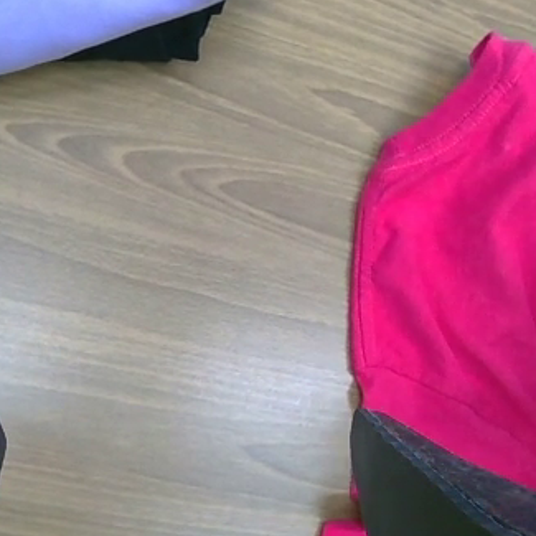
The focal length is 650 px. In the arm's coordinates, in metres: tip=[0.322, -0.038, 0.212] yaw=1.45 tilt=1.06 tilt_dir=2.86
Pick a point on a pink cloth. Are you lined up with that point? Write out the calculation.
Pink cloth: at (528, 333)
Spot straight below the gripper: (84, 438)
Offset right in the picture ≈ 0.266 m
Offset up in the picture ≈ 0.064 m
Picture right, in the arm's axes = (cos(yaw), sin(yaw)) = (cos(1.45), sin(1.45)) = (0.121, 0.993)
Picture up, in the arm's axes = (-sin(yaw), cos(yaw)) = (-0.993, 0.121)
Move = offset right · picture right + offset up · picture up = 0.266 · (0.121, 0.993) + 0.064 · (-0.993, 0.121) = (-0.031, 0.272) m
Target = tip + move = (0.322, -0.038) + (-0.031, 0.272) = (0.291, 0.234) m
Length of the move = √((-0.031)² + 0.272²) = 0.274 m
Lined up (within 0.02 m)? 0.274 ≥ 0.02, so no
